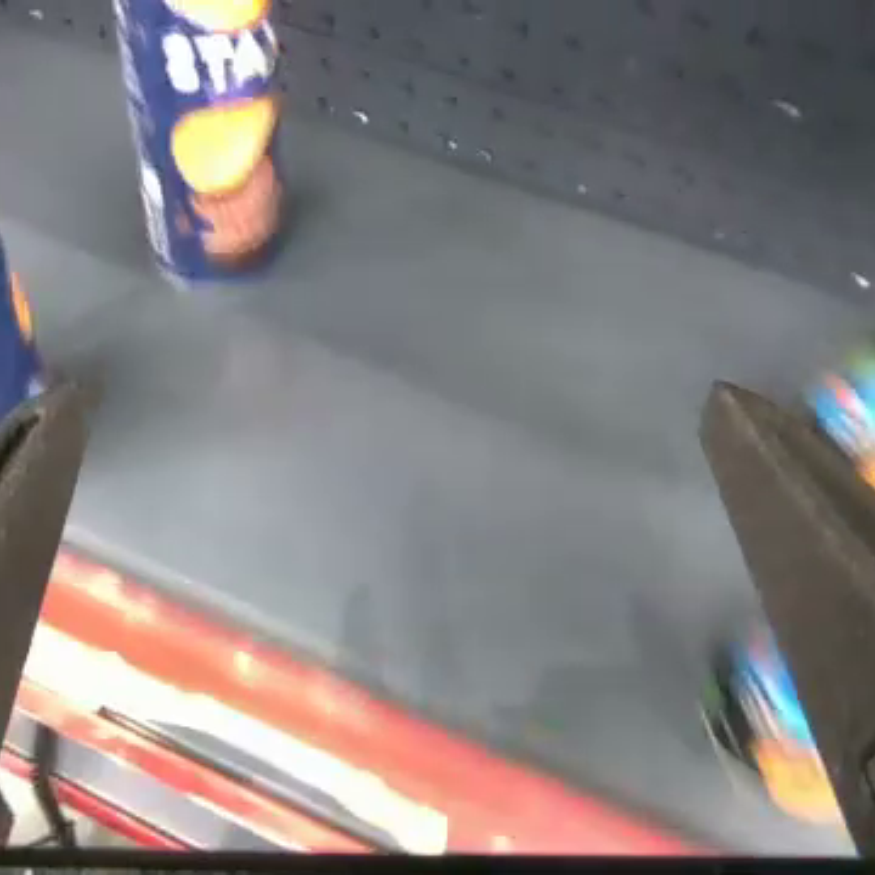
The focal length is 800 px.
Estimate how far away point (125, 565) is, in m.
0.302
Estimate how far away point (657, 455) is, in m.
0.350
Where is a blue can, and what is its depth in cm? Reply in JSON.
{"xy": [198, 44], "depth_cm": 27.5}
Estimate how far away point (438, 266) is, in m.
0.409
